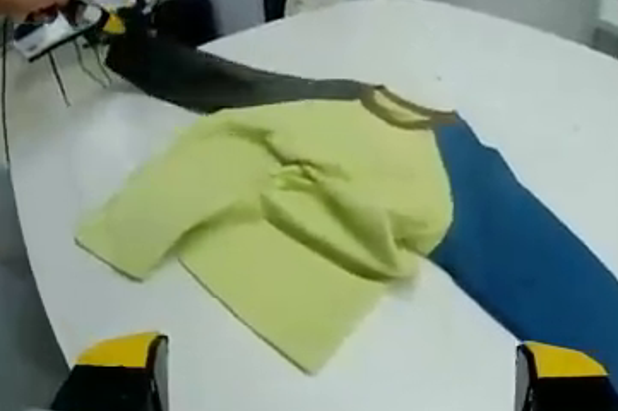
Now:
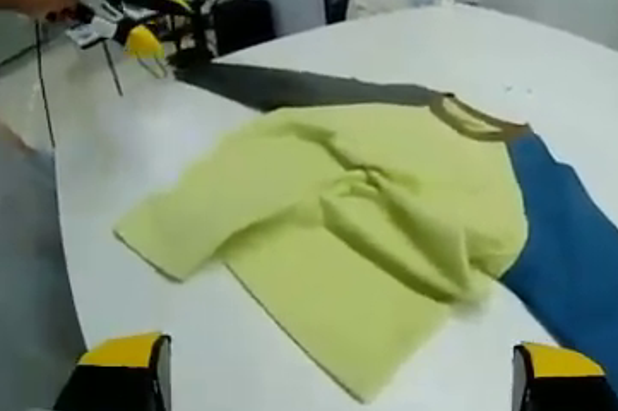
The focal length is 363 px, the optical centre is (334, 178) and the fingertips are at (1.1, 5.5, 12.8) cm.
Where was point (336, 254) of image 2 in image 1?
[278, 244]
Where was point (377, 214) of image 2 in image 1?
[313, 205]
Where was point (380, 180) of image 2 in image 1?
[314, 173]
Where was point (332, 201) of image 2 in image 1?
[271, 195]
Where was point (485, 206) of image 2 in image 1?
[413, 191]
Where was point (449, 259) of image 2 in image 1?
[378, 241]
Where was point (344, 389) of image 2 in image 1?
[293, 363]
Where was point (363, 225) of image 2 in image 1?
[300, 216]
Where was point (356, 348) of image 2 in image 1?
[302, 328]
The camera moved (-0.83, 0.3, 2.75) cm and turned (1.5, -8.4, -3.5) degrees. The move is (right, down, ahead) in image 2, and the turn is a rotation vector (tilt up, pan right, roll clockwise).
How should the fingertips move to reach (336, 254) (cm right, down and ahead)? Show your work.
Same point in image 1: (278, 244)
Lens distortion: small
With the camera's turn undone = (278, 244) rotated by (-1.5, 8.4, 3.5) degrees = (327, 251)
Shift in x = 327 - 336 = -9 px, too small to triangulate
Estimated depth ≈ 26.7 cm
Right of the camera = (x - centre x) * depth / focal length = (336 - 334) * 26.7 / 363 = 0.1 cm
Down from the camera = (y - centre y) * depth / focal length = (254 - 178) * 26.7 / 363 = 5.6 cm
Offset = (right, down, depth) - fingertips = (0.1, 5.6, 26.7) - (1.1, 5.5, 12.8) = (-1.0, 0.1, 13.9) cm
Is that point where the fingertips would close? no
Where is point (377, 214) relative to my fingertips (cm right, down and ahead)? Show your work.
Same point in image 1: (313, 205)
Lens distortion: small
With the camera's turn undone = (313, 205) rotated by (-1.5, 8.4, 3.5) degrees = (364, 215)
Shift in x = 364 - 377 = -13 px
Pixels from centre = 364 - 334 = 30 px
Depth = (focal length * move right - pixels from centre * move ahead) / shift = (363 * (-0.83) - 30 * 2.75) / (-13) = (-301.29 - 82.5) / (-13) = -383.79 / (-13) = 29.5 cm
Right of the camera = (x - centre x) * depth / focal length = (377 - 334) * 29.5 / 363 = 3.5 cm
Down from the camera = (y - centre y) * depth / focal length = (214 - 178) * 29.5 / 363 = 2.9 cm
Offset = (right, down, depth) - fingertips = (3.5, 2.9, 29.5) - (1.1, 5.5, 12.8) = (2.4, -2.6, 16.7) cm
Is that point where the fingertips would close? no
